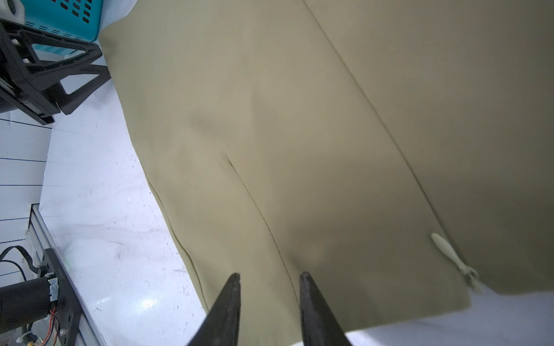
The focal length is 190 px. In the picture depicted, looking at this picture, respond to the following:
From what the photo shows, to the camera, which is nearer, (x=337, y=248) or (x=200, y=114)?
(x=337, y=248)

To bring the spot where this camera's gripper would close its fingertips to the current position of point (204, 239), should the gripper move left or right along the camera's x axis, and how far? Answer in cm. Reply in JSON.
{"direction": "left", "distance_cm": 5.4}

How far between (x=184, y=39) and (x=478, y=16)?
0.221 m

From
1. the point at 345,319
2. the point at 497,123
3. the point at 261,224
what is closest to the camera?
the point at 497,123

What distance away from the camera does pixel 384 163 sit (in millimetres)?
101

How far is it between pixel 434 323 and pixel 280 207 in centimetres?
9.0

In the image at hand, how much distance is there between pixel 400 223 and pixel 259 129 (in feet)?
0.329

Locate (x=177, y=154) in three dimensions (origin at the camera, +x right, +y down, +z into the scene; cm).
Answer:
(-8.9, -1.6, 19.2)

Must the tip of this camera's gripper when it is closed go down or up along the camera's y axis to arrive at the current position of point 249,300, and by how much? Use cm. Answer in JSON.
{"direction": "down", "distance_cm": 3.6}

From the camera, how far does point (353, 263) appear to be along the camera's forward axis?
10.7 cm

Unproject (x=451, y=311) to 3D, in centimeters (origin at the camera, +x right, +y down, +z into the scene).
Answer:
(8.1, 5.8, 8.5)

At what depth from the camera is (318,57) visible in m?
0.123

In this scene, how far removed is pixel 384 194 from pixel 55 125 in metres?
0.678

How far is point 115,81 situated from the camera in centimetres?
28.8

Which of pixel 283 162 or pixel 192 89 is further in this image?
pixel 192 89

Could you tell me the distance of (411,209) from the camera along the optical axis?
0.095 metres

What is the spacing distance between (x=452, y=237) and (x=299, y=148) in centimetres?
8.5

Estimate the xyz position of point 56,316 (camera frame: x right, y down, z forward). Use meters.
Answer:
(-0.351, 0.225, 0.320)

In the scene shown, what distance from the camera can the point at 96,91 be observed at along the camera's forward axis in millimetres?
331

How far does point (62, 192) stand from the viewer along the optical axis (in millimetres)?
395

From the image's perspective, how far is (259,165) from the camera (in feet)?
0.459

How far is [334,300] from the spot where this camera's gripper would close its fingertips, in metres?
0.045

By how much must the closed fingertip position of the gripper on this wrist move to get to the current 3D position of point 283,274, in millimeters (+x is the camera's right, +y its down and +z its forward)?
(11, 13, 35)

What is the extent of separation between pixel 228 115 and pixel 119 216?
21.4 centimetres

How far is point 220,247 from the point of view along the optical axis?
15.7 centimetres

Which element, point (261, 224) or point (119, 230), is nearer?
point (261, 224)

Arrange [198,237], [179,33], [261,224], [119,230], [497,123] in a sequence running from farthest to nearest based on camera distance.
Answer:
[119,230]
[179,33]
[198,237]
[261,224]
[497,123]
